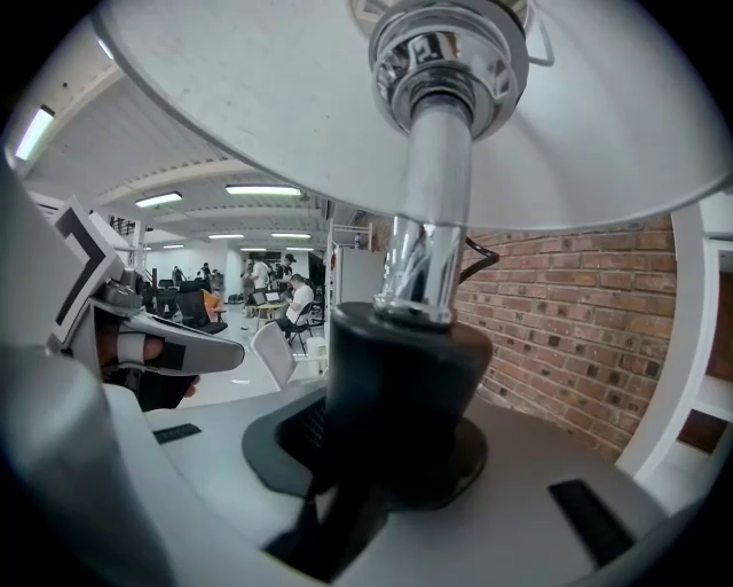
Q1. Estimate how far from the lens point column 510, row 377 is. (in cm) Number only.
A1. 59.4

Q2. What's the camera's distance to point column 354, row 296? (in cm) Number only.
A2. 191.2

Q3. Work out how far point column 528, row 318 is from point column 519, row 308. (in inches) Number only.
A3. 2.2

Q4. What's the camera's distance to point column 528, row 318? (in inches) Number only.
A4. 21.6

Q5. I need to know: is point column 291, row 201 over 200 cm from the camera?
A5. Yes

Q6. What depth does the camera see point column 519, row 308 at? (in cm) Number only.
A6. 59.1

